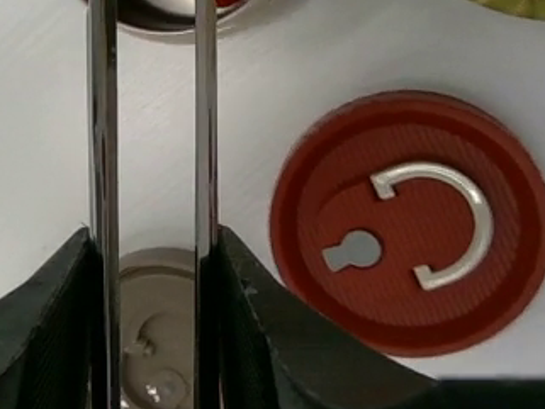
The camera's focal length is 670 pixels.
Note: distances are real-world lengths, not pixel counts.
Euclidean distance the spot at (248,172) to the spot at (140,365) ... 4.7 inches
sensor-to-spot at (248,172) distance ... 12.3 inches
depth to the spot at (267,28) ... 11.5 inches
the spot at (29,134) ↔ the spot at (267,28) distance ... 5.2 inches
